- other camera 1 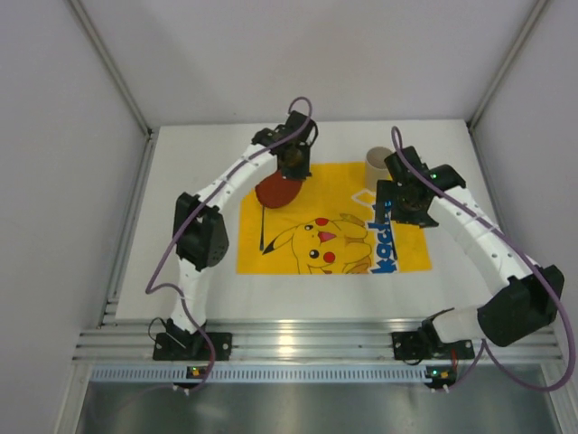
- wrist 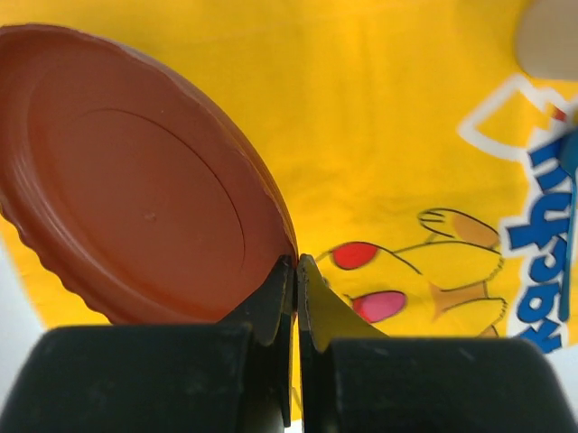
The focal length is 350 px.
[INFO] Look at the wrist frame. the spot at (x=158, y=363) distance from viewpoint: 3 cm
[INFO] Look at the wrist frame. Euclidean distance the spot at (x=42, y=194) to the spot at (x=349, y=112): 20 cm
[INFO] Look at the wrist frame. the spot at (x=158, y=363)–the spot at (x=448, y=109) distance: 28 cm
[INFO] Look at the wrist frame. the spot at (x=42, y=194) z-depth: 18 cm
